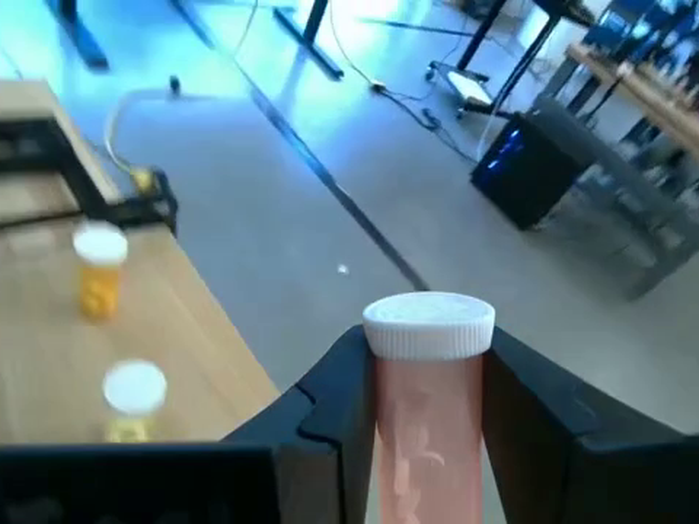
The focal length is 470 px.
Relative to the camera, the orange bottle at (x=102, y=272) sits at a depth of 0.3 m.
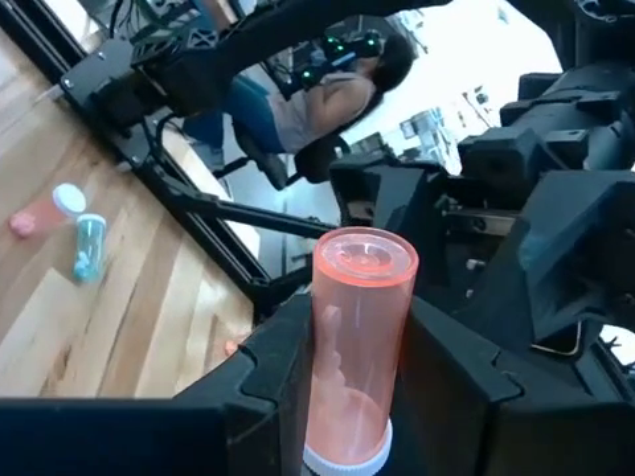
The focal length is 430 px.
Relative to the camera, the spot at (x=336, y=106) sits at a depth of 1.8 m.
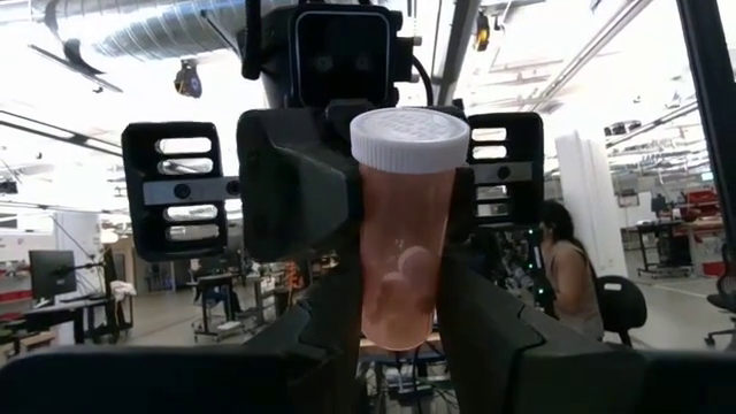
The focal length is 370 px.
Relative to the camera, the pink pill bottle at (x=396, y=224) sits at a depth of 0.1 m.
